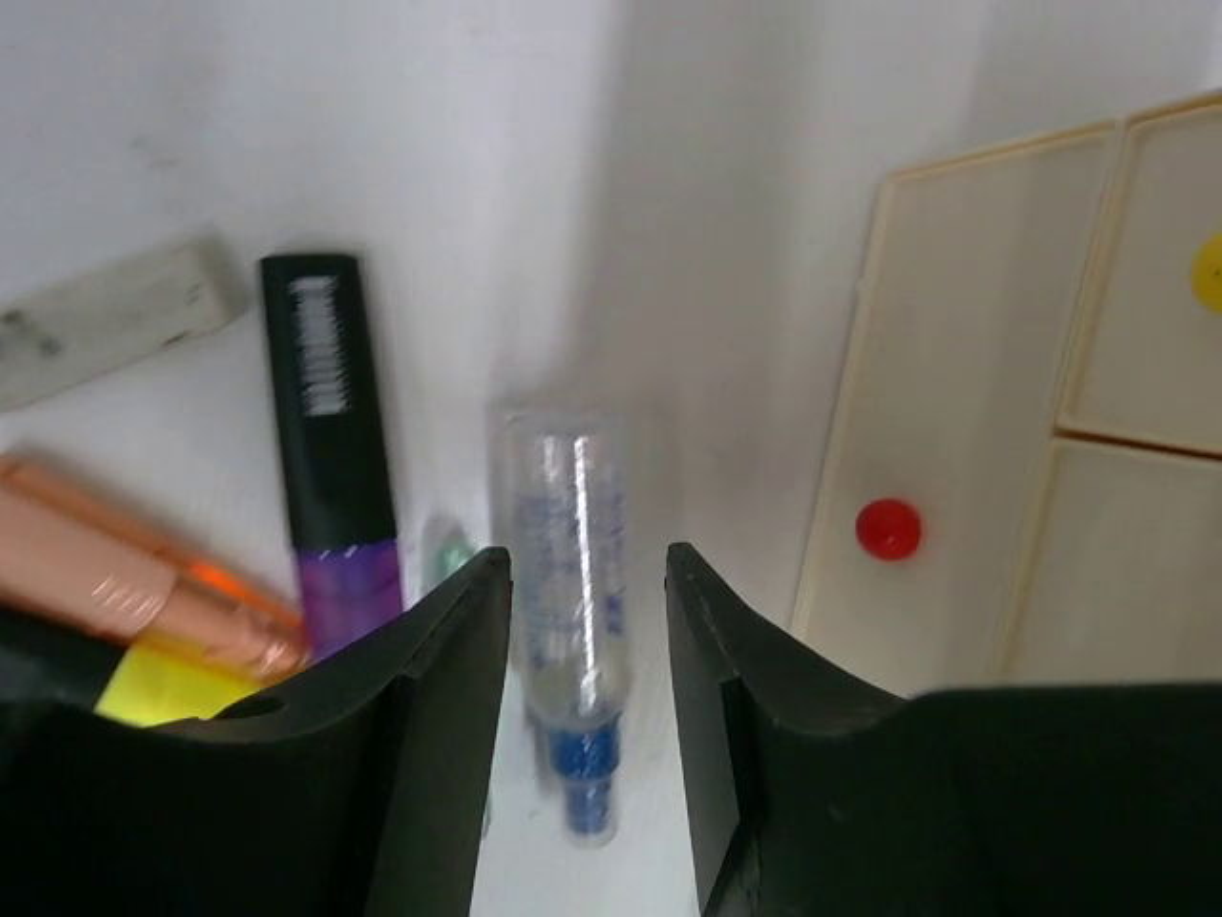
width (the red knob): 18mm
closer to viewer the drawer near (x=1142, y=383) vs the red knob: The drawer
